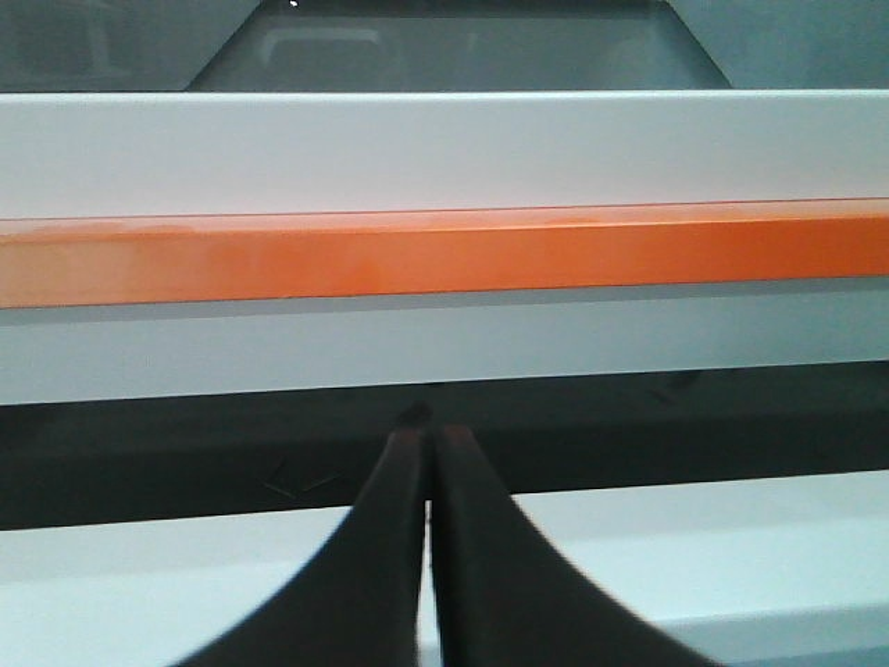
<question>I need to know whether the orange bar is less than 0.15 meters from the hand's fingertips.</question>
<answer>Yes</answer>
